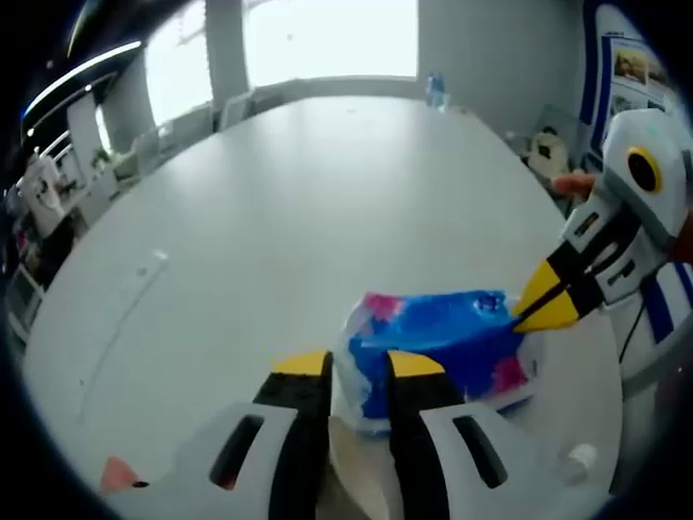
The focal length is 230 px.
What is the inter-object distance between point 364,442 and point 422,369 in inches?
3.03

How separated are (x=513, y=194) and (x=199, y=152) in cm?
91.1

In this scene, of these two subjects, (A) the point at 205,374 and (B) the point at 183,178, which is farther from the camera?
(B) the point at 183,178

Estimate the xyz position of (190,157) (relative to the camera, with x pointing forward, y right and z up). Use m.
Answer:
(0.583, -0.568, 0.330)

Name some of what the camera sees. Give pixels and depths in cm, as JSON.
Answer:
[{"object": "small bottle", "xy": [440, 90], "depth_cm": 96.7}, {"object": "white table", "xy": [324, 195], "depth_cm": 31.6}, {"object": "blue tissue packet", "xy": [456, 337], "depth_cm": 11.9}]

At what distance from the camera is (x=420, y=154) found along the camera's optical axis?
0.438 metres

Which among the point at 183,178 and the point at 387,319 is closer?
the point at 387,319

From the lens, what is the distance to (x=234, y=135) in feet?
2.300

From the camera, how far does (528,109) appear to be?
1.265m

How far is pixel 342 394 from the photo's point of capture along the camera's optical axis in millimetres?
135

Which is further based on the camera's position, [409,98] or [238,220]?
[409,98]

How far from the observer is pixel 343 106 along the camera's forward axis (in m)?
0.967

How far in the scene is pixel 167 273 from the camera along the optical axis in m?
0.214

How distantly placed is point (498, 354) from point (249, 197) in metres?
0.366

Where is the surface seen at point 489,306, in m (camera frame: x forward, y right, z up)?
(0.137, 0.092, -0.036)

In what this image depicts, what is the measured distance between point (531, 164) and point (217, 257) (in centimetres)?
174.6

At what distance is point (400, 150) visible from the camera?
45.2 centimetres

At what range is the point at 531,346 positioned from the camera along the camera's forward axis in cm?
14.2
